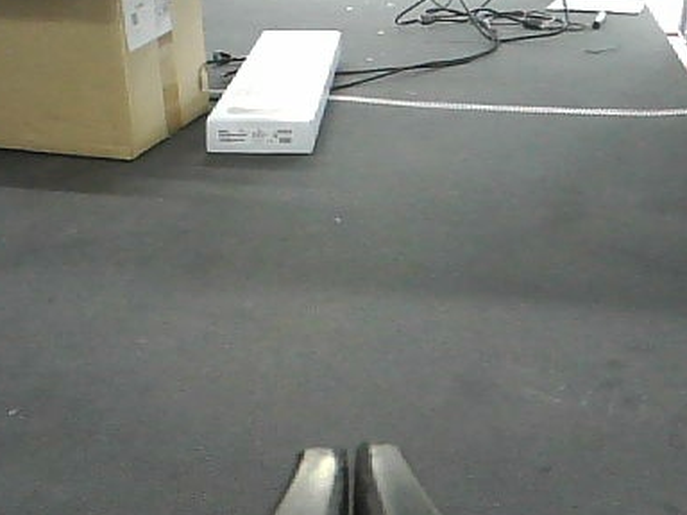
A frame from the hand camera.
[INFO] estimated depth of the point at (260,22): 203.1 centimeters
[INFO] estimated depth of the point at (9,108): 113.2 centimeters
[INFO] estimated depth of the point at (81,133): 112.2 centimeters
